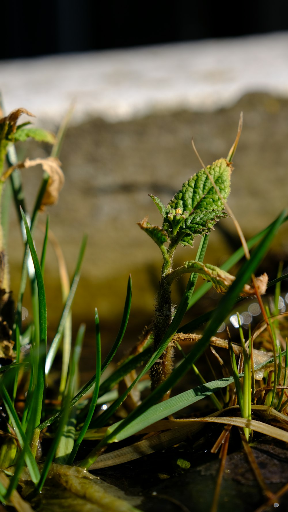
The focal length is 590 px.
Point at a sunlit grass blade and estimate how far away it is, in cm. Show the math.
Position in the image: (43, 328)
Endpoints: (23, 212), (37, 441)
Size in pixels = √((37 - 23)² + (441 - 212)²) = 229 px
Actual size ≈ 6.1 cm
Distance = focal length · actual size / size in pixels = 590 · 6.1 / 229 = 15.7 cm
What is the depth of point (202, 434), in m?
0.167
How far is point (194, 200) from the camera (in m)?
0.162
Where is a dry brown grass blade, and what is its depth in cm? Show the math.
Position in the image: (245, 248)
Endpoints: (191, 140), (276, 369)
Size in pixels = √((276 - 191)² + (369 - 140)²) = 244 px
Actual size ≈ 6.0 cm
Distance = focal length · actual size / size in pixels = 590 · 6.0 / 244 = 14.5 cm
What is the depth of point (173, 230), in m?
0.157
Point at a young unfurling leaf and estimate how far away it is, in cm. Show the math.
Position in the image: (199, 203)
Endpoints: (172, 236), (227, 162)
Size in pixels = √((227 - 172)² + (236 - 162)²) = 92 px
Actual size ≈ 2.5 cm
Distance = focal length · actual size / size in pixels = 590 · 2.5 / 92 = 16.0 cm
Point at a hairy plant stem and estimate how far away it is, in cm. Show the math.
Position in the image: (164, 323)
Endpoints: (164, 399), (171, 243)
Size in pixels = √((171 - 164)² + (399 - 243)²) = 156 px
Actual size ≈ 4.3 cm
Distance = focal length · actual size / size in pixels = 590 · 4.3 / 156 = 16.3 cm
